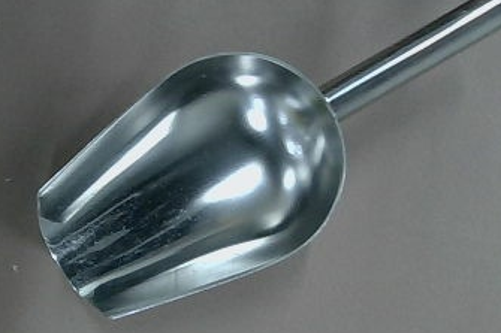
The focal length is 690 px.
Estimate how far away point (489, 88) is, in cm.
35.8
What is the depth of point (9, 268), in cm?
34.0
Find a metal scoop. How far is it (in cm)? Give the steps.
Position in the image: (214, 179)
Opposite edges: (227, 54), (337, 195)
Apparent size = sqrt((337 - 227)**2 + (195 - 54)**2) = 179 px
Actual size ~ 8.1 cm
Depth = focal length * actual size / apparent size = 690 * 8.1 / 179 = 31.2 cm
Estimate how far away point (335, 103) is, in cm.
31.1
